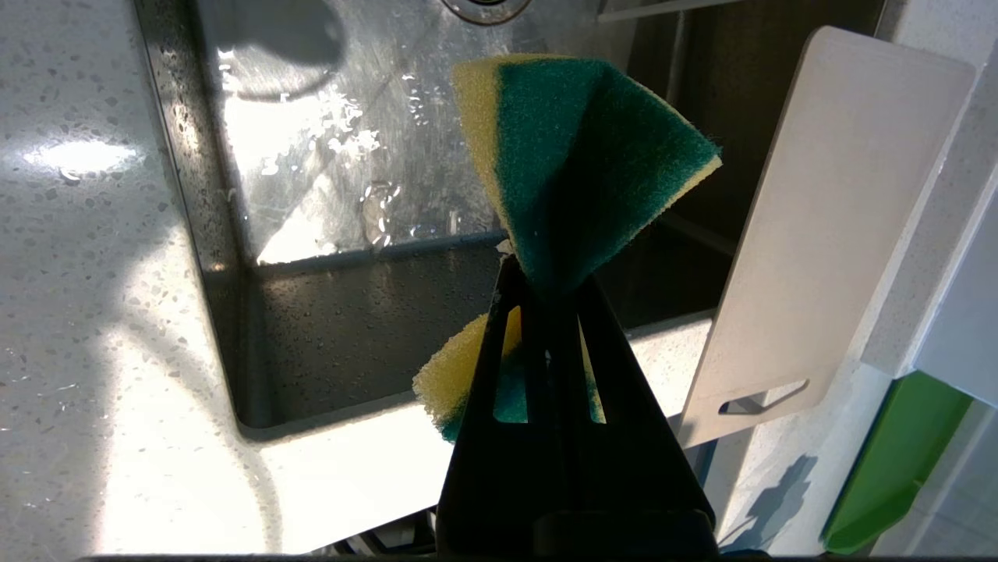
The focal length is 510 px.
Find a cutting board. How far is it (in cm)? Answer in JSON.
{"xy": [878, 92], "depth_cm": 41.1}
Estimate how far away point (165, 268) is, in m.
0.23
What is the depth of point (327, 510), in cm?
32.3
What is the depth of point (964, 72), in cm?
45.6
